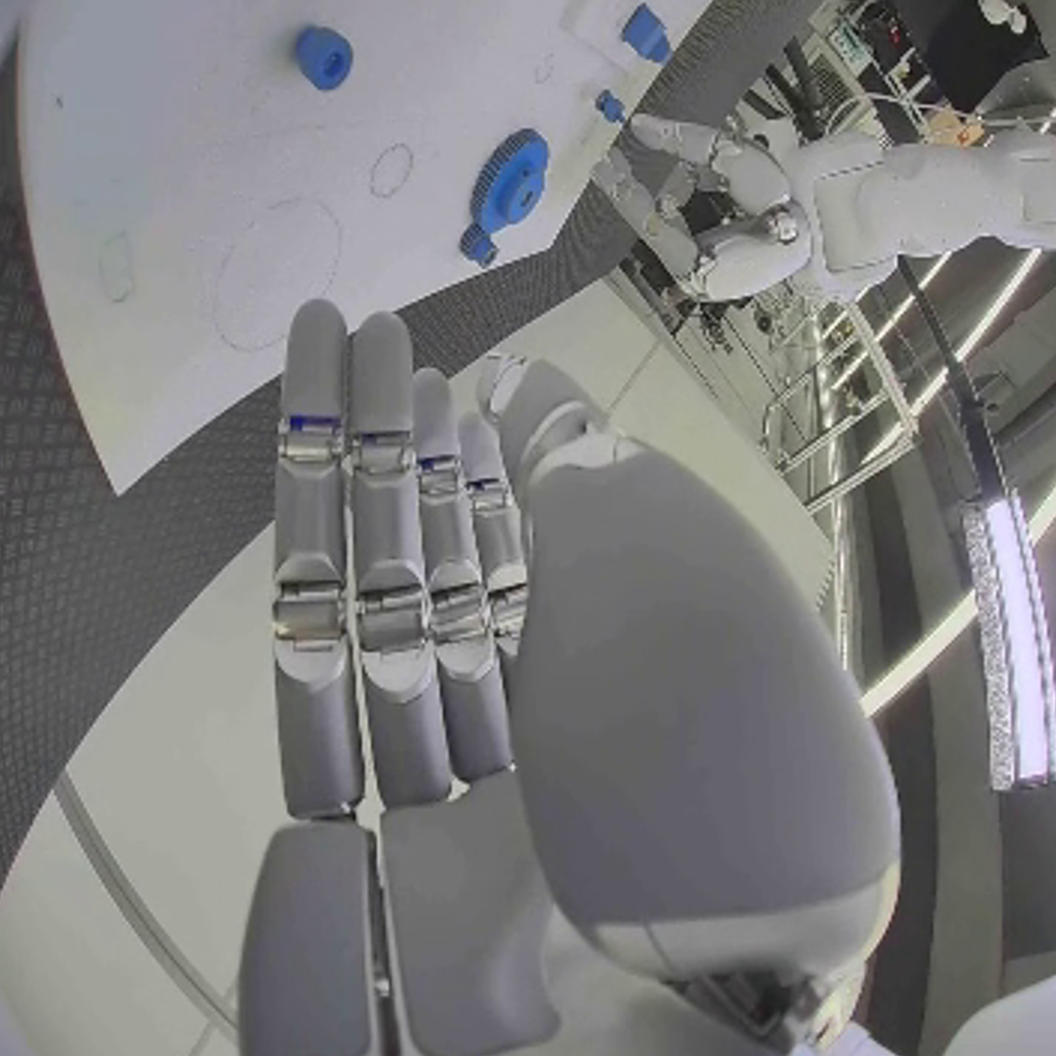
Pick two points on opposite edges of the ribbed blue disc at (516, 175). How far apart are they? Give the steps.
Actual span ≈ 5.5 cm
Opposite edges: (486, 226), (538, 139)
Span in the image = sqrt((538 - 486)^2 + (226 - 139)^2) = 101 px
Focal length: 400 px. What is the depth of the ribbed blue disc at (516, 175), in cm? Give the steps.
Distance from the camera = focal length * actual span / span in the image = 400 * 5.5 / 101 = 21.8 cm
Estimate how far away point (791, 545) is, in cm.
122.0
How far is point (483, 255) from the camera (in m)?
0.240
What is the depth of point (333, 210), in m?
0.132
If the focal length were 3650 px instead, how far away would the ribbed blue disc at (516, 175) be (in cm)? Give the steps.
Distance from the camera = focal length * actual span / span in the image = 3650 * 5.5 / 101 = 198.8 cm
